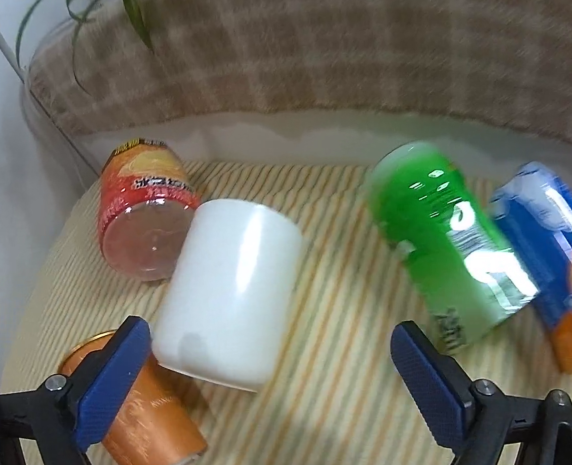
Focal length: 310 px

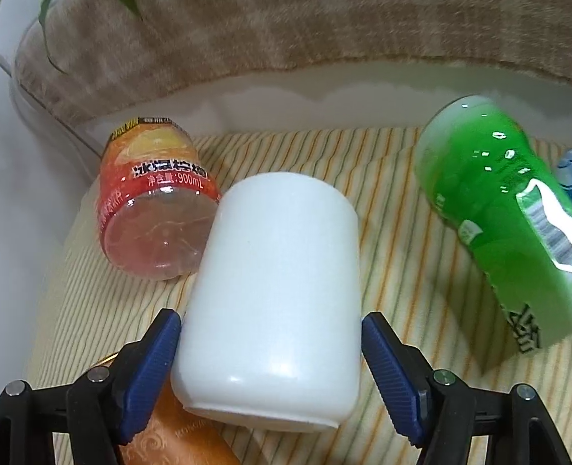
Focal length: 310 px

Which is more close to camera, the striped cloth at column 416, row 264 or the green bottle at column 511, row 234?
The green bottle.

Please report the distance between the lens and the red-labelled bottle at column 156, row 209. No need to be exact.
16 centimeters.

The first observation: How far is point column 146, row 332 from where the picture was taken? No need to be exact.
10 centimeters.

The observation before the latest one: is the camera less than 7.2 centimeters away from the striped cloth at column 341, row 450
No.

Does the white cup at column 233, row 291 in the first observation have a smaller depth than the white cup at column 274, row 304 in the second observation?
No.

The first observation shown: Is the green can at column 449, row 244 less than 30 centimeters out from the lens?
Yes.

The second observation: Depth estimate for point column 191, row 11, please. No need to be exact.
15 centimeters.

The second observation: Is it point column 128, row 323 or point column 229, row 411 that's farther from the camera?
Point column 128, row 323.

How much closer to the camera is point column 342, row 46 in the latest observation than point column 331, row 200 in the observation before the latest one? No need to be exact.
9 centimeters.

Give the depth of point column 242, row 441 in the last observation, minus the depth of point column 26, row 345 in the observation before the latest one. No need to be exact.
-9 centimeters.

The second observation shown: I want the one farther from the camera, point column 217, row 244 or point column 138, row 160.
Point column 138, row 160.

